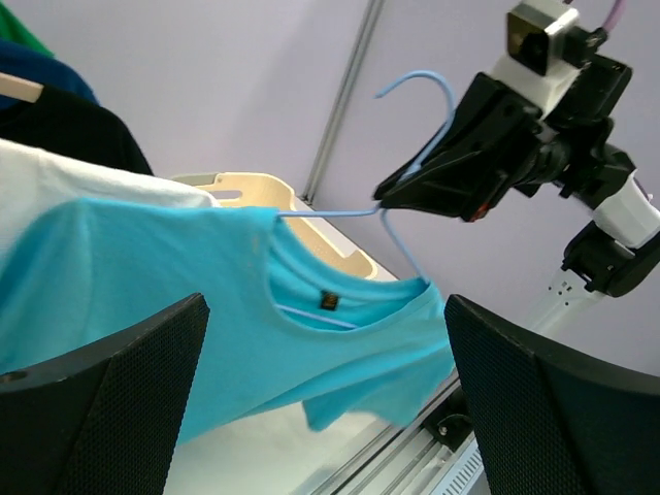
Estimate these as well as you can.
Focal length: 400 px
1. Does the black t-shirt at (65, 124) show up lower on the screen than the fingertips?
No.
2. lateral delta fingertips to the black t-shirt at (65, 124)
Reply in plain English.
About 24.4 cm left, I think.
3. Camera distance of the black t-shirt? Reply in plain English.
The camera is 36.4 cm from the black t-shirt.
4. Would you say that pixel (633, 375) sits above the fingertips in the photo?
No.
